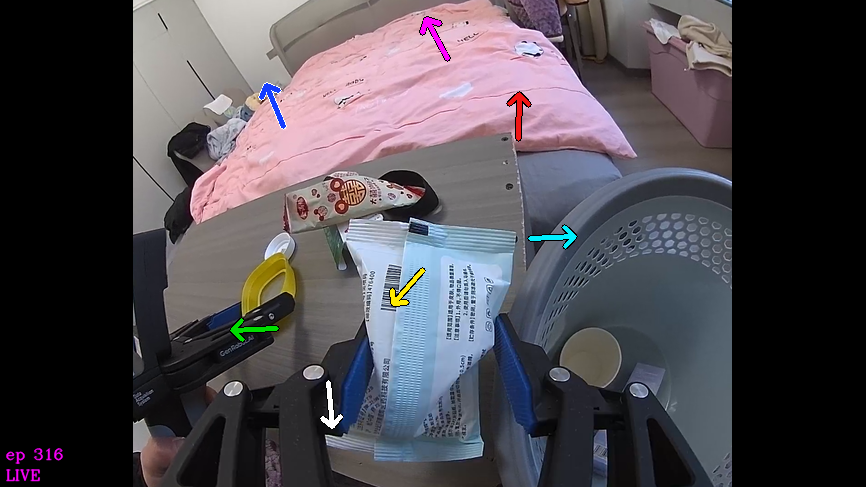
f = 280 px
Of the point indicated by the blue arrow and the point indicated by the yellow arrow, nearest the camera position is the point indicated by the yellow arrow.
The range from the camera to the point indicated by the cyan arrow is 5.5 inches.
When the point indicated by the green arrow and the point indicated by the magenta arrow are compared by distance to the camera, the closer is the point indicated by the green arrow.
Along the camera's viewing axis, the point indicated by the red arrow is 18.2 inches out.
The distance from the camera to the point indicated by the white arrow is 2.3 inches.
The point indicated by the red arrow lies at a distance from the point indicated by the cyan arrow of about 17.2 inches.
